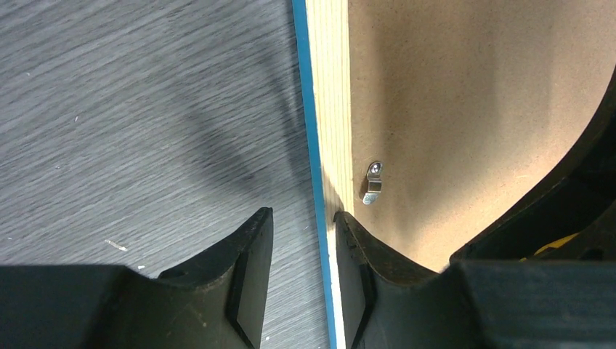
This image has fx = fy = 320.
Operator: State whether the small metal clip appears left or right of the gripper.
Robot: Right
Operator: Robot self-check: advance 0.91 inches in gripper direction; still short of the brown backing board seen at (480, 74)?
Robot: Yes
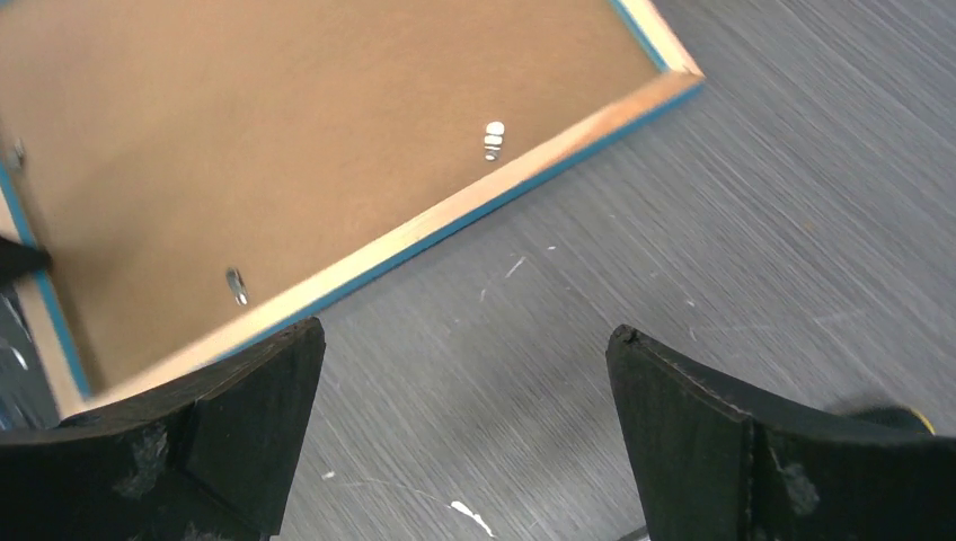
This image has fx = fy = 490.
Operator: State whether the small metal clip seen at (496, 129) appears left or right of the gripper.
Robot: Right
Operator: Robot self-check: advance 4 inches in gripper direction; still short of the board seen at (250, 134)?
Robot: Yes
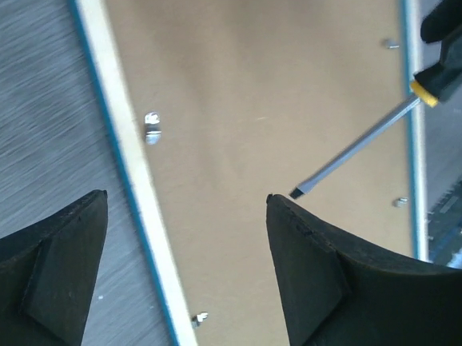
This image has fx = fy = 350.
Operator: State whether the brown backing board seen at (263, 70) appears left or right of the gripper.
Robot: Right
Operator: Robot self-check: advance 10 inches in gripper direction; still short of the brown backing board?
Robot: No
